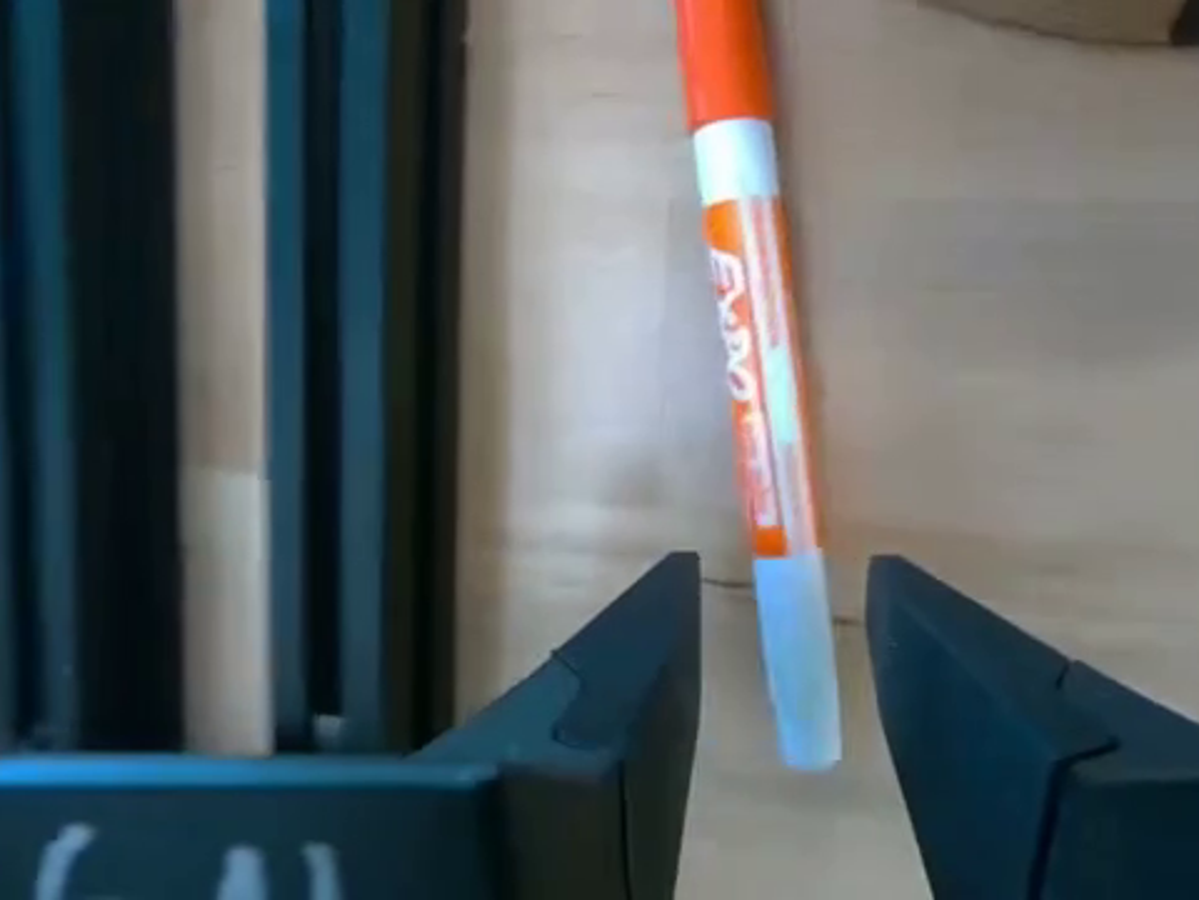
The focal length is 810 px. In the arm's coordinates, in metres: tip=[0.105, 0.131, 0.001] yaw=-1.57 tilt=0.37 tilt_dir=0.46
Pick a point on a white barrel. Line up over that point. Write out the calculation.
White barrel: pixel (755, 376)
Where the gripper would land: (797, 600)
Gap right in the image ≈ -0.005 m
Gap up in the image ≈ 0.030 m
Image right, in the arm's axes = (cos(yaw), sin(yaw)) = (cos(-1.57), sin(-1.57)) = (0.001, -1.000)
Image up, in the arm's axes = (-sin(yaw), cos(yaw)) = (1.000, 0.001)
Move = gap right · image right + gap up · image up = -0.005 · (0.001, -1.000) + 0.030 · (1.000, 0.001) = (0.030, 0.005) m
New position = tip + move = (0.105, 0.131) + (0.030, 0.005) = (0.135, 0.136) m
Distance to move = √(0.030² + 0.005²) = 0.030 m
Lined up to begin with (within 0.02 m)? 0.030 ≥ 0.02, so no
